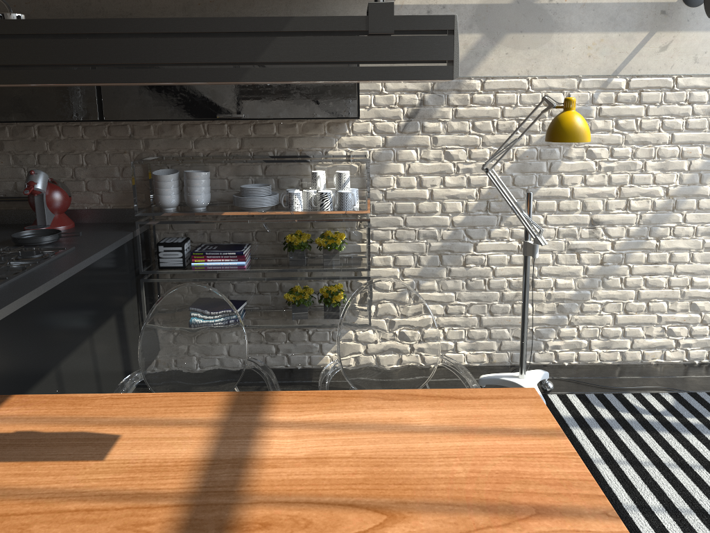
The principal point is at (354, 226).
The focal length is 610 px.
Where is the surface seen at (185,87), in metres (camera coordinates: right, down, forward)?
(-0.84, -0.69, 3.05)

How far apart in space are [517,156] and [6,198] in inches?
115

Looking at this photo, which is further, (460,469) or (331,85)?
(331,85)

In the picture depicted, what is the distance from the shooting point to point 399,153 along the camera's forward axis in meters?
3.51

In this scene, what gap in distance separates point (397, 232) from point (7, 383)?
2.14 m

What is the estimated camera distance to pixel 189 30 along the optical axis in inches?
45.1

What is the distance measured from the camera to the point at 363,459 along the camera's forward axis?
149 centimetres

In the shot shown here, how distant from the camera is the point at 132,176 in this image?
3220mm

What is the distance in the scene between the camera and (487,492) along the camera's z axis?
53.7 inches

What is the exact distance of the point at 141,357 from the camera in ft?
6.94

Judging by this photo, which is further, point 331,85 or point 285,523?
point 331,85

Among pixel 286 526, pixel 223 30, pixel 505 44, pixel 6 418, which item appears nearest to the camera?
pixel 223 30

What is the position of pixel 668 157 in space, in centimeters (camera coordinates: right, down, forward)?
(181, -39, 353)

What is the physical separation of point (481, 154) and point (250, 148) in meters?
1.32

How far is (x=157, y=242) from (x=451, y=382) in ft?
6.20

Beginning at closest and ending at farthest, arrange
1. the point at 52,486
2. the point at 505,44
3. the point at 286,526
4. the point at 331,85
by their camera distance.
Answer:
the point at 286,526 < the point at 52,486 < the point at 331,85 < the point at 505,44

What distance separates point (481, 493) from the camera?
1358mm

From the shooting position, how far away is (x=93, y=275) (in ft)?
9.18

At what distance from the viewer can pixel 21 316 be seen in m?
2.18

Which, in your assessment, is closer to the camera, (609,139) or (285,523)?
(285,523)

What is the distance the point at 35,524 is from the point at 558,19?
10.7 ft

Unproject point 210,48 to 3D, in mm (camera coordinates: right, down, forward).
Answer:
(-271, -334, 1151)

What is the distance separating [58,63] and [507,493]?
1283 mm
